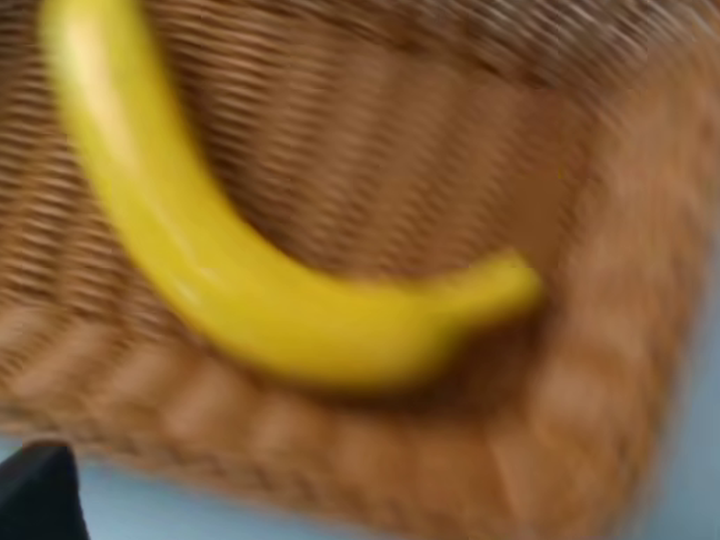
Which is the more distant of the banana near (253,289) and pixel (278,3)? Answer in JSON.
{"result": "pixel (278,3)"}
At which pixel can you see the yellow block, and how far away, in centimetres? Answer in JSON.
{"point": null, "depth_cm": null}
